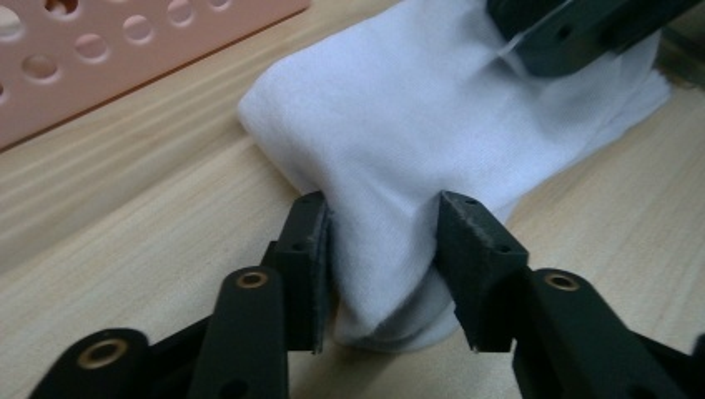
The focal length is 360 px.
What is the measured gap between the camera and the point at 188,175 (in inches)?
4.77

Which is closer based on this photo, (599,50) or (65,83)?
(599,50)

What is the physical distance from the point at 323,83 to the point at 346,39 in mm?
26

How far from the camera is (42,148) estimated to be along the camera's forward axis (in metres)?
0.120

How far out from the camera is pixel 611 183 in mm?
133

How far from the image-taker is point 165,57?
13.0 cm

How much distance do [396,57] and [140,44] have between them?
0.283ft

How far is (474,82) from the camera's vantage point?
0.428 ft

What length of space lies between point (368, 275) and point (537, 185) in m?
0.082

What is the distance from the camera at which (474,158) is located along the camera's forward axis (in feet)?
0.342

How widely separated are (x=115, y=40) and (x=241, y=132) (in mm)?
47

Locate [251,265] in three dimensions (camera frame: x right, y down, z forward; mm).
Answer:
(-30, 20, 109)

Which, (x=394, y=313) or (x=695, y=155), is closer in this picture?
(x=394, y=313)

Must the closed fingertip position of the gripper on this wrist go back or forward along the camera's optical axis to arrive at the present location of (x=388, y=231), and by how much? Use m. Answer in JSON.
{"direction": "back", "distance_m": 0.026}

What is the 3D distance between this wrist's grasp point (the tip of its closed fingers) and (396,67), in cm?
5.1

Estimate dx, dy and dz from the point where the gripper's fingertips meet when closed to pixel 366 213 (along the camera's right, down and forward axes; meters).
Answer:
(-0.006, -0.004, -0.026)

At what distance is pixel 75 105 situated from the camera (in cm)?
12.2

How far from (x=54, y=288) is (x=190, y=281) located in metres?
0.037

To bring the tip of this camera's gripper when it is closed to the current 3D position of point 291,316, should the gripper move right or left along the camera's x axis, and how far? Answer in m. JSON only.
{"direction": "left", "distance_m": 0.021}

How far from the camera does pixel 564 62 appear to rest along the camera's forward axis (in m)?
0.085

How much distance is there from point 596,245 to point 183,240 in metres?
0.135

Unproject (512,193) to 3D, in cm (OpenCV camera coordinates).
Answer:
(4.7, -0.2, 10.5)

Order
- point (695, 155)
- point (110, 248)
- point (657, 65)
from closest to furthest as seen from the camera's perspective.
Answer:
point (110, 248)
point (695, 155)
point (657, 65)

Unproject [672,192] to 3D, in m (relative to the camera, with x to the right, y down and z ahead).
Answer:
(0.119, -0.003, 0.133)

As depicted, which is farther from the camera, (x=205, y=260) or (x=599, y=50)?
(x=205, y=260)

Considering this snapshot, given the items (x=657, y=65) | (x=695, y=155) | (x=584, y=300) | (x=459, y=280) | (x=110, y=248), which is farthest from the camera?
(x=657, y=65)

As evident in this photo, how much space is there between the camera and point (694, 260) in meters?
0.121
